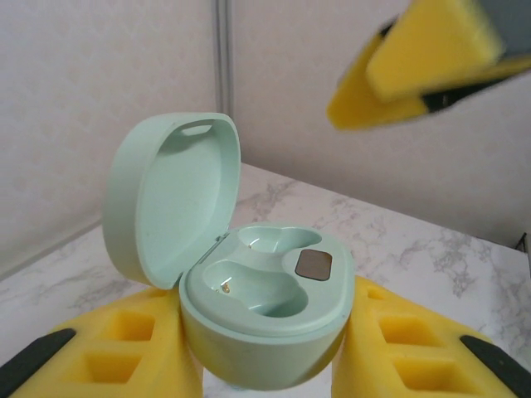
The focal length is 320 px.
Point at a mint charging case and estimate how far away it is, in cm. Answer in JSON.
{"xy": [266, 323], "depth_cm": 5.8}
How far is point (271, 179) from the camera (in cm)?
78.4
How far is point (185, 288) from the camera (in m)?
0.071
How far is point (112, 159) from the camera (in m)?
0.637
